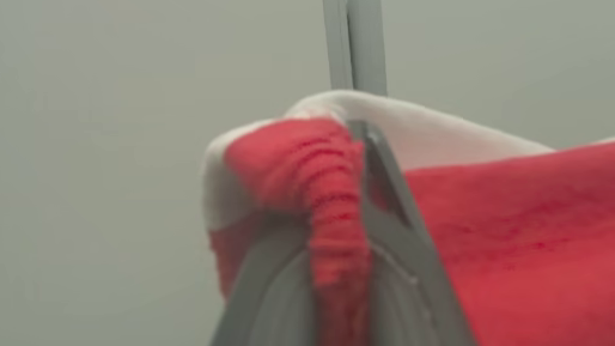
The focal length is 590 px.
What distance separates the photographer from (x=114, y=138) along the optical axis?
0.586m

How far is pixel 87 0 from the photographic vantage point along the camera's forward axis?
1.808 feet

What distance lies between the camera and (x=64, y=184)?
577 millimetres

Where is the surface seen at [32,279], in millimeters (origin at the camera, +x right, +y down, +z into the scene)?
(-255, 98, 582)

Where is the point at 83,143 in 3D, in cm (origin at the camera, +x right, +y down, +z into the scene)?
(-21.2, -3.0, 57.6)

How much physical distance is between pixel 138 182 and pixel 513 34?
19.52 inches

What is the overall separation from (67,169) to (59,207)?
0.037 meters

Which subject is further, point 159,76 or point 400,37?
point 400,37

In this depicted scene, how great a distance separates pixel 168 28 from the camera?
1.917 feet

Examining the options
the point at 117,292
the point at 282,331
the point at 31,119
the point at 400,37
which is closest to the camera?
the point at 282,331

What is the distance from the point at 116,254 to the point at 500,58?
1.678 ft

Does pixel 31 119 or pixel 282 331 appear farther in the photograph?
pixel 31 119

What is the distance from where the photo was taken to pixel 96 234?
0.596 metres

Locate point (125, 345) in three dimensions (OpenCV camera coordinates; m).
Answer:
(-0.180, 0.170, 0.626)

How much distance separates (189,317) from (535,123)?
50.1 centimetres

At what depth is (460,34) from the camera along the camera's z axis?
0.712 m

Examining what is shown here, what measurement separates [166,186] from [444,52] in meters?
0.364

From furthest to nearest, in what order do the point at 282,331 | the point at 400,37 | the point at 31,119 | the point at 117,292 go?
1. the point at 400,37
2. the point at 117,292
3. the point at 31,119
4. the point at 282,331

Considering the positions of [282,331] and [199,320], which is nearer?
[282,331]

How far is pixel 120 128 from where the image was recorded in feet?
1.923

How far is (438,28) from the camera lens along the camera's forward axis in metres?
0.699

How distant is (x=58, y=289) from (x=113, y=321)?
0.063 metres

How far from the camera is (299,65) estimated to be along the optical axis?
2.108 ft
